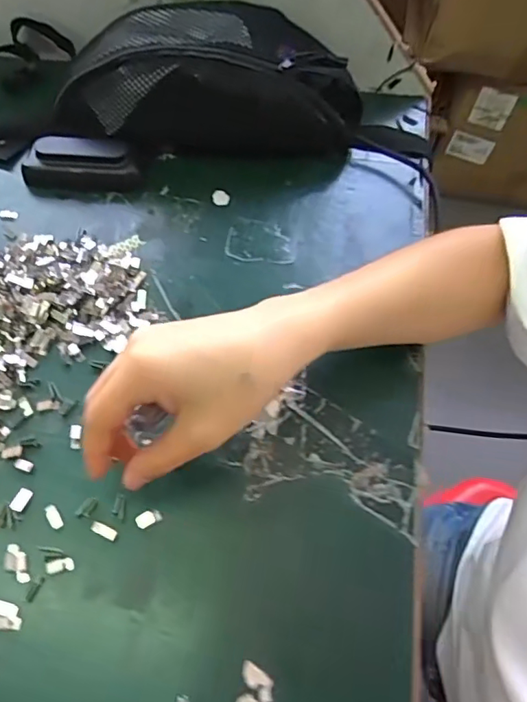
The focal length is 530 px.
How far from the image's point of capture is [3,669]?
0.262 meters

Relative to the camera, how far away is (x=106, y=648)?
273mm

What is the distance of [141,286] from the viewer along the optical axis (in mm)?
397

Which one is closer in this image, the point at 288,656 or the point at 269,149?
the point at 288,656

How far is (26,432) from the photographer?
0.330m

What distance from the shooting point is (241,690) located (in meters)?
0.273

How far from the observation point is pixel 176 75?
1.385 feet

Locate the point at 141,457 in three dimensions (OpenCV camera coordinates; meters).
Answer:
(-0.067, 0.056, 0.280)

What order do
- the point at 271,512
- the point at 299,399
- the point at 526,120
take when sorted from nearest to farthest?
the point at 271,512 → the point at 299,399 → the point at 526,120

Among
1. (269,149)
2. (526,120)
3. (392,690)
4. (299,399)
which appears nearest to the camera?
(392,690)

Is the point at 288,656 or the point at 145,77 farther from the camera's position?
the point at 145,77

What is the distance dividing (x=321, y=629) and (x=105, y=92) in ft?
1.435

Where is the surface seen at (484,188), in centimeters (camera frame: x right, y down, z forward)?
(58.7, -45.0, 154.1)

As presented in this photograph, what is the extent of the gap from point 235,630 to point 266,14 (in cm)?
48.6

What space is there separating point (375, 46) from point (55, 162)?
0.319 meters

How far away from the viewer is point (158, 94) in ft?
1.426

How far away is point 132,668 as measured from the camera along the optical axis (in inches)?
10.60

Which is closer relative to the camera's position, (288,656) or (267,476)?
(288,656)

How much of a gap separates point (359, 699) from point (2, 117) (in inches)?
21.52

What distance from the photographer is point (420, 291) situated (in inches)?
13.52

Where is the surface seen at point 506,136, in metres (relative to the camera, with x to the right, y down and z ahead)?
(0.583, -0.535, 1.392)

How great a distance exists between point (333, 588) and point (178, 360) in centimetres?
15.3

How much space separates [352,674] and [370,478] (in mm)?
103
